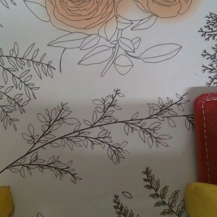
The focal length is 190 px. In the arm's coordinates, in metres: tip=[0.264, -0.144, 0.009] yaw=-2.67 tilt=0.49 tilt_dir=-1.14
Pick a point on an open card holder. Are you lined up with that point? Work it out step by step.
Open card holder: pixel (212, 141)
Where the gripper would land: (104, 190)
Error right in the picture: about 0.049 m
Error up in the picture: about 0.024 m
Picture right, in the arm's axes = (cos(yaw), sin(yaw)) = (cos(-2.67), sin(-2.67)) = (-0.891, -0.454)
Picture up, in the arm's axes = (-sin(yaw), cos(yaw)) = (0.454, -0.891)
Move = error right * picture right + error up * picture up = 0.049 * (-0.891, -0.454) + 0.024 * (0.454, -0.891) = (-0.033, -0.044) m
Goal = tip + move = (0.264, -0.144) + (-0.033, -0.044) = (0.231, -0.188) m
Distance to move = sqrt((-0.033)^2 + (-0.044)^2) = 0.055 m
Lined up (within 0.02 m)? 0.055 >= 0.02, so no
